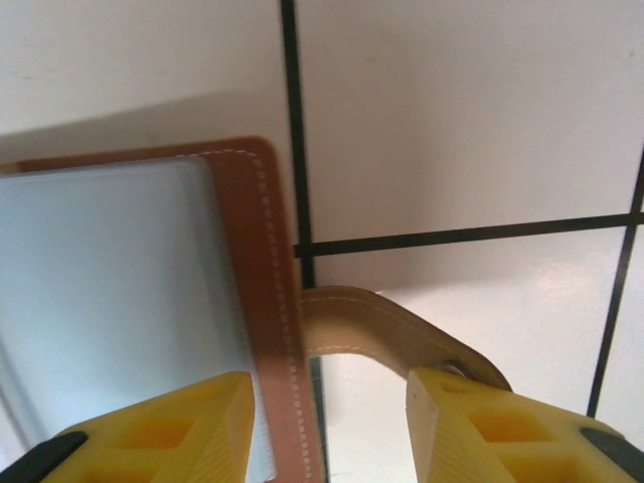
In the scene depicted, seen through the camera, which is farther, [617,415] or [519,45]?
[617,415]

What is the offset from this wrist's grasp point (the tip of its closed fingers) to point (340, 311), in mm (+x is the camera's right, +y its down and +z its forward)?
(3, -17, 14)

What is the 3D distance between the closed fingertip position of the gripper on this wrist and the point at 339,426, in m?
0.049

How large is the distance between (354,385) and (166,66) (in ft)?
0.346

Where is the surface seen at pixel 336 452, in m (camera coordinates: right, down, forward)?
(0.005, 0.072, 0.137)

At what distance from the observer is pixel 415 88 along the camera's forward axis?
0.100 metres

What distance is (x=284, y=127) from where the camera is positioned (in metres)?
0.099

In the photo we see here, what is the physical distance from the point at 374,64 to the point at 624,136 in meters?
0.074

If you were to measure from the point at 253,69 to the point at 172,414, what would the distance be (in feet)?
0.251

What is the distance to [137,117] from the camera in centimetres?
9.5

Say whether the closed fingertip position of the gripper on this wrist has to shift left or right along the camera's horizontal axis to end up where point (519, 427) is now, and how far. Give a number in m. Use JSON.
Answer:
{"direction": "right", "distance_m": 0.033}

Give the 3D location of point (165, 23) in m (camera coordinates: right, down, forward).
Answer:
(-0.035, -0.050, 0.089)

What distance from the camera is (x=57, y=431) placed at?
4.24 inches

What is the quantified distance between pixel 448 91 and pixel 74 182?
91 mm

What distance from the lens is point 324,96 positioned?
98 mm

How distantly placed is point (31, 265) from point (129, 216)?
26 mm

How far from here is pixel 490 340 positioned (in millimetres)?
129

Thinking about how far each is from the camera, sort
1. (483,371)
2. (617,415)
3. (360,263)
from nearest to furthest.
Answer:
1. (483,371)
2. (360,263)
3. (617,415)

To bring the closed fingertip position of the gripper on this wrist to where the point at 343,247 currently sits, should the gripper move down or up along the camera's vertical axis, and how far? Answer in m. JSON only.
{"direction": "up", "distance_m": 0.034}

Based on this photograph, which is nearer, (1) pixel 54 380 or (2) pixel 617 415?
(1) pixel 54 380

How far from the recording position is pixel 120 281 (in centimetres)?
9.5

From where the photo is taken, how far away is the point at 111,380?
0.104 metres

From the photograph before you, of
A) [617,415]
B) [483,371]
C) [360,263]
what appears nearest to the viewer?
[483,371]

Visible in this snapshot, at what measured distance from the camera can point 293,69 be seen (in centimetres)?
9.5

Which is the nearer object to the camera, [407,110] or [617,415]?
[407,110]

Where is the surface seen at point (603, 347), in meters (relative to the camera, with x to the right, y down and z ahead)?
(0.097, 0.035, 0.135)

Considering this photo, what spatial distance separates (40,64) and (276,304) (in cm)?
7.6
